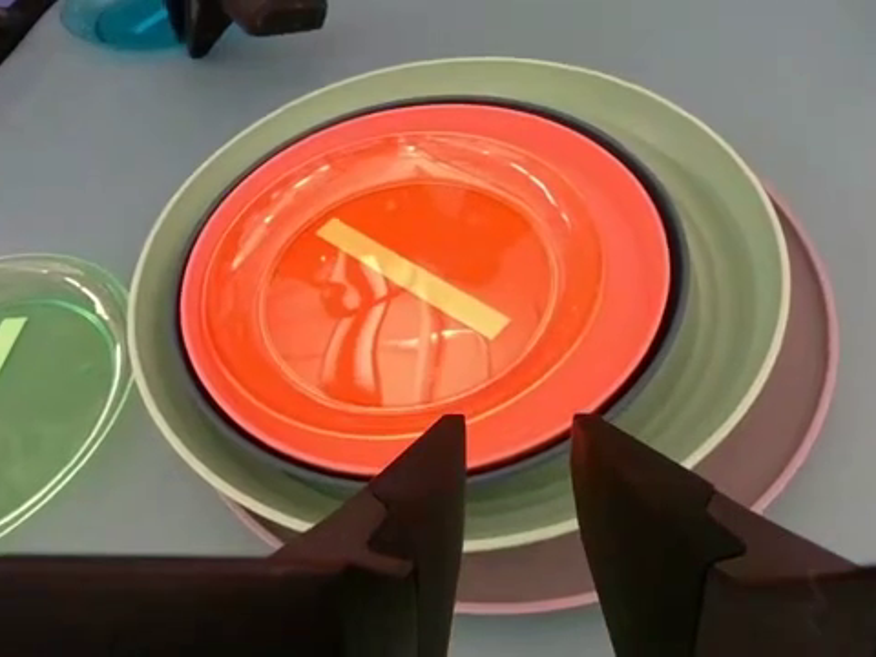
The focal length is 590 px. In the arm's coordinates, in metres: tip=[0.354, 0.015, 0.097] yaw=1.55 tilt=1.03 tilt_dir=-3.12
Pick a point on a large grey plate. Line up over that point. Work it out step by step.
Large grey plate: at (670, 347)
Where the gripper would land: (516, 587)
Offset right in the image ≈ 0.055 m
Offset up in the image ≈ 0.067 m
Image right, in the arm's axes = (cos(yaw), sin(yaw)) = (cos(1.55), sin(1.55)) = (0.021, 1.000)
Image up, in the arm's axes = (-sin(yaw), cos(yaw)) = (-1.000, 0.021)
Move = offset right × image right + offset up × image up = 0.055 × (0.021, 1.000) + 0.067 × (-1.000, 0.021) = (-0.066, 0.056) m
Target = tip + move = (0.354, 0.015) + (-0.066, 0.056) = (0.288, 0.071) m
Length of the move = √((-0.066)² + 0.056²) = 0.087 m
Already lined up (within 0.02 m)? 0.087 ≥ 0.02, so no
